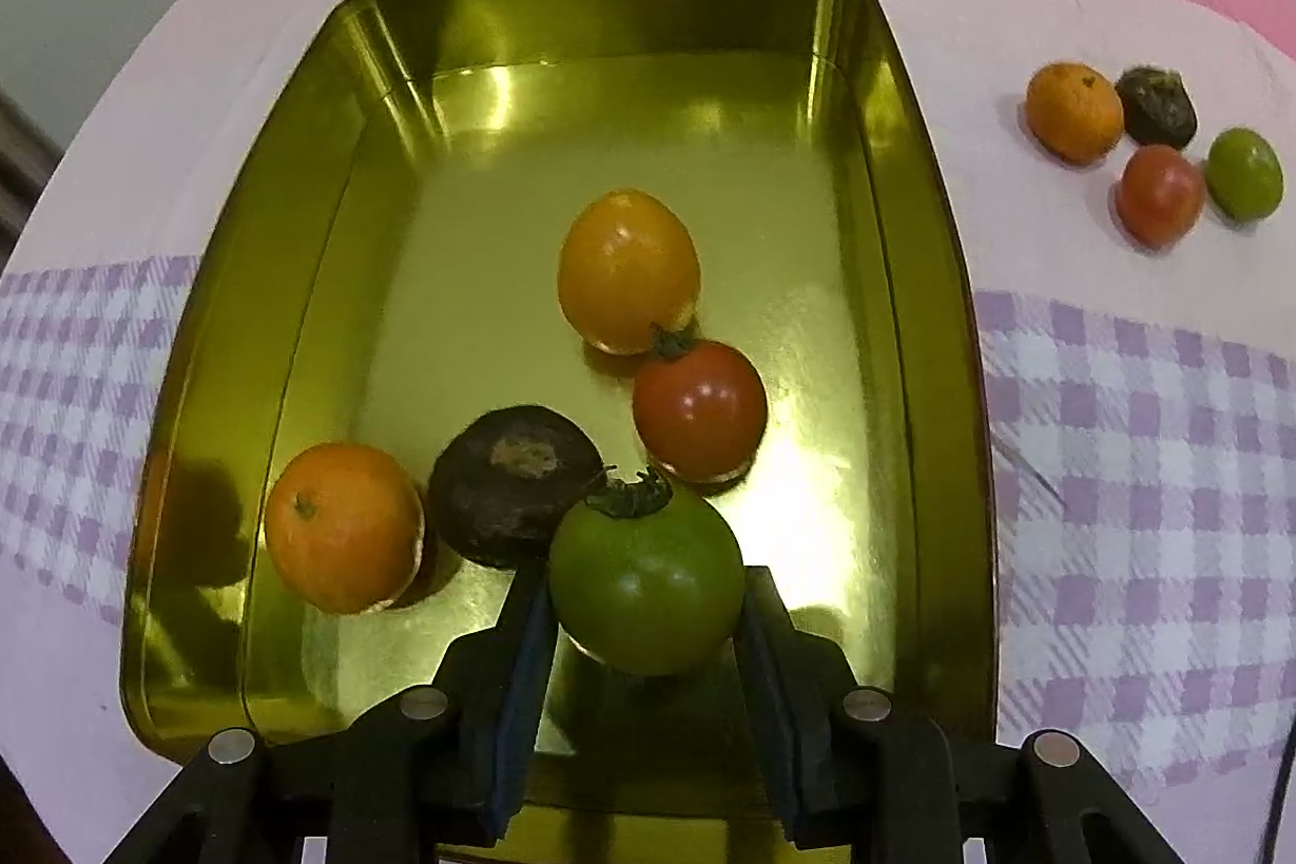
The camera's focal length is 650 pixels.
Input: To move the view from the orange located at (x=344, y=525) over to the green tomato located at (x=643, y=592), should the frame pan right or left? Return JSON.
Output: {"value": "right"}
Input: To help a person at the camera spot the orange located at (x=344, y=525), should I tell them it's right or left of the green tomato located at (x=643, y=592)? Return JSON.
Output: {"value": "left"}
